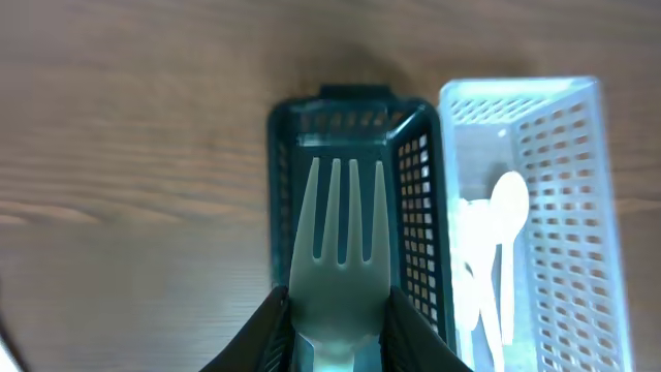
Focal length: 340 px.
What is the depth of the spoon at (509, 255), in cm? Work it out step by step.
Real size ≈ 16.9 cm
Edges: (509, 172), (509, 344)
Apparent size = 344 − 172 = 172 px
Distance from the camera = focal length × real size / apparent size = 340 × 16.9 / 172 = 33.4 cm
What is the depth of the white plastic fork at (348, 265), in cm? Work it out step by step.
Real size ≈ 2.5 cm
Edges: (292, 263), (389, 268)
Apparent size = √((389 − 292)² + (268 − 263)²) = 97 px
Distance from the camera = focal length × real size / apparent size = 340 × 2.5 / 97 = 8.8 cm
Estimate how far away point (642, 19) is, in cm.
37.2
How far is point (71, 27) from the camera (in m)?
0.308
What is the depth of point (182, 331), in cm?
30.0
